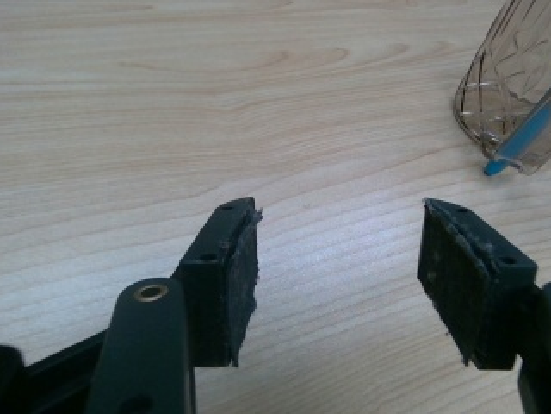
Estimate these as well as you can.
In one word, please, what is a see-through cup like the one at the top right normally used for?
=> Drinking
Is pixel 42,56 or the mug located at 541,81 the nearer one?
=> mug located at 541,81
I need to know: is pixel 522,276 nearer the camera than pixel 50,69 is? Reply YES or NO.
=> YES
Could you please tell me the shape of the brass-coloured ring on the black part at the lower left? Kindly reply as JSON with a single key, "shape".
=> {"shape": "round"}
which of pixel 52,87 and pixel 415,76 does the camera see from farther away
=> pixel 415,76
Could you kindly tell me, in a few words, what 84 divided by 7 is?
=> It is 12.
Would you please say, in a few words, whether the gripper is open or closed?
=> The gripper is open.
